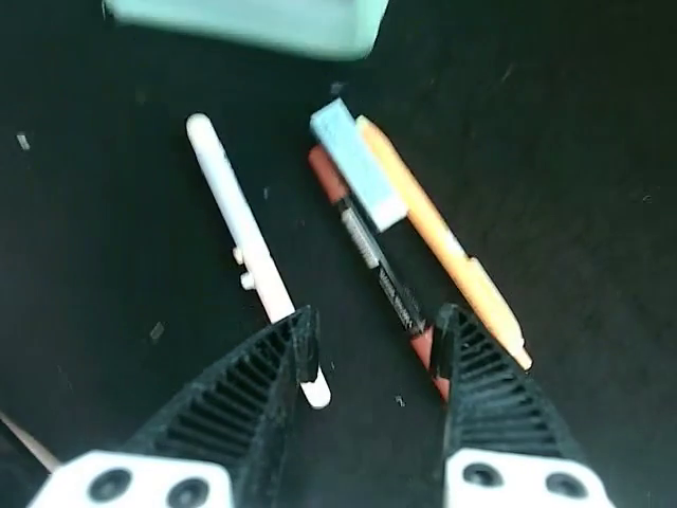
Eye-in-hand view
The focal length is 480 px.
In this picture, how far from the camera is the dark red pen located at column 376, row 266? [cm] 24.8 cm
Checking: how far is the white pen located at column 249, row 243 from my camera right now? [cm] 23.7 cm
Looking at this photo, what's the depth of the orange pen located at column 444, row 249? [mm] 248 mm
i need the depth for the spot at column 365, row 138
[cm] 24.5 cm
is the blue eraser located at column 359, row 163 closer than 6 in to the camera no
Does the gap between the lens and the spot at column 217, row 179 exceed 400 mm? no
